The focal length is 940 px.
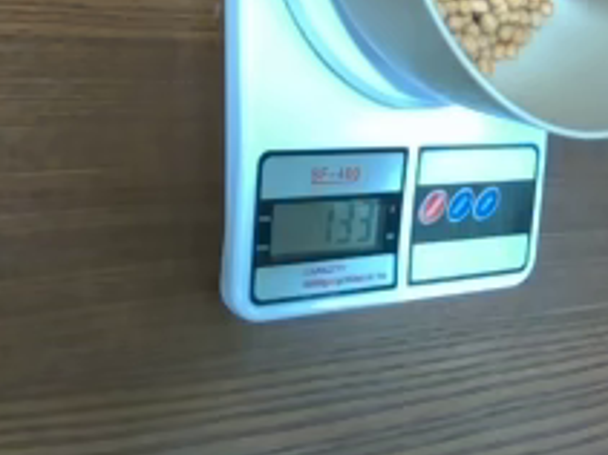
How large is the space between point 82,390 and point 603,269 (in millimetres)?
264

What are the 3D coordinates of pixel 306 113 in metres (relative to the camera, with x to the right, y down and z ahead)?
(0.000, -0.041, 0.330)

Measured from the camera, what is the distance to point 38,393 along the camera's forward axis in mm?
307

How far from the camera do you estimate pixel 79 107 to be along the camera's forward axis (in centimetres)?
30.5

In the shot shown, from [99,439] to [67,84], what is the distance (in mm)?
120

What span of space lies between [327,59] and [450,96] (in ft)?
0.173

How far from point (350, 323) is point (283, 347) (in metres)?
0.032

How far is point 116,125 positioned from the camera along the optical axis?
31.3cm

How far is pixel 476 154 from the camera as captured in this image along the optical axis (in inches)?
14.98

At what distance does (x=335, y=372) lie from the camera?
0.376 meters

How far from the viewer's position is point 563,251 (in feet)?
1.462

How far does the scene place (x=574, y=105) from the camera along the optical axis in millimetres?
324

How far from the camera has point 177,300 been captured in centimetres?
33.3

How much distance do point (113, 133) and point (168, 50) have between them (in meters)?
0.036

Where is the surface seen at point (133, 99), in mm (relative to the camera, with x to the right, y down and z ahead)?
(-59, -44, 315)

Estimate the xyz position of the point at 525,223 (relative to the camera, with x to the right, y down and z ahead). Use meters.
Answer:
(0.092, -0.003, 0.405)

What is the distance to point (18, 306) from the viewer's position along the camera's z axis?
300 mm

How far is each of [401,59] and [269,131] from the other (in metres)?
0.056

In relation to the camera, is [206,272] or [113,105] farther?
[206,272]
